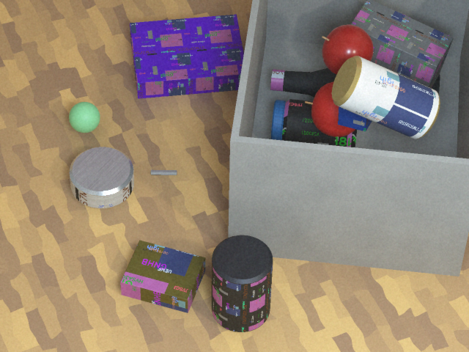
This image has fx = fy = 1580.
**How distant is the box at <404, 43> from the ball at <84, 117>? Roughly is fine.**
Around 0.4 m.

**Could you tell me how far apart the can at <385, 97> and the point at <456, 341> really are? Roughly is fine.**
Around 0.3 m.

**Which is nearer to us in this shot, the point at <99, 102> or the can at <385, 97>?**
The can at <385, 97>.

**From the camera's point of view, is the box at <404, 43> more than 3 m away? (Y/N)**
N.

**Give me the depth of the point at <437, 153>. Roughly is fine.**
Around 2.2 m.

